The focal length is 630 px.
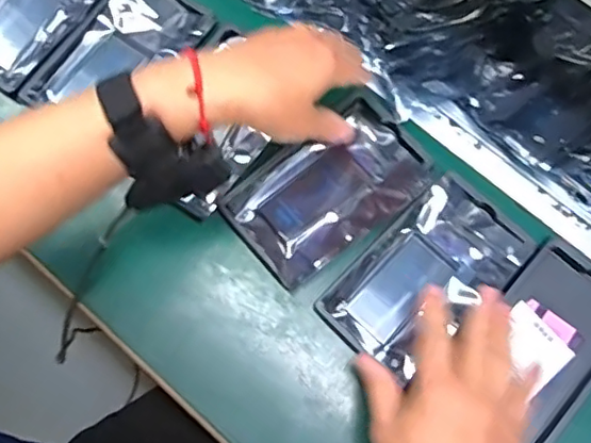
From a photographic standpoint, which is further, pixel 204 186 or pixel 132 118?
pixel 204 186

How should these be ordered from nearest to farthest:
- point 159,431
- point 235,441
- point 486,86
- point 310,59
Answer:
point 310,59
point 235,441
point 486,86
point 159,431

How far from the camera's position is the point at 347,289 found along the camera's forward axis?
0.49m

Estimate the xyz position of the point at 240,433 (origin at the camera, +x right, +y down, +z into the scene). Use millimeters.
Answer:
(-42, 161, 477)

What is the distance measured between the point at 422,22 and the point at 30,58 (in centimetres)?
33.4

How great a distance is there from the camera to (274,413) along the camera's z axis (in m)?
0.48

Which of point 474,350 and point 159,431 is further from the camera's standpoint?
point 159,431

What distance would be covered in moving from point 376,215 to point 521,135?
13.5cm

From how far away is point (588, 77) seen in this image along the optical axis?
0.51m

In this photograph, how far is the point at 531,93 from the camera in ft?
1.69

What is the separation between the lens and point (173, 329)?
0.49m

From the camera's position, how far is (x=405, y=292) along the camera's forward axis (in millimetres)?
490

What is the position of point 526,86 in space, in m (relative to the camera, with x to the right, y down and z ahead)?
(0.191, -0.111, 0.519)

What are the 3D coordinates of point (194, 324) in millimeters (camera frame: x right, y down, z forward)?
(-79, 81, 494)

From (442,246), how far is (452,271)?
0.02m

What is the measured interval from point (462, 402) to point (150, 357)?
24.0 centimetres

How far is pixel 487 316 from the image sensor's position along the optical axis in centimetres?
43.0

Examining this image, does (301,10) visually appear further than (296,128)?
Yes

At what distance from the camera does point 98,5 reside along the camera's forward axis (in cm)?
54.8

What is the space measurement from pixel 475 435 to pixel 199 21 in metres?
0.40

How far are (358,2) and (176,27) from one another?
160mm

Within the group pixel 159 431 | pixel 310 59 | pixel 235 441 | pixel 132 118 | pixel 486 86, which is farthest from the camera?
pixel 159 431

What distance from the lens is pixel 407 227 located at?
1.651ft
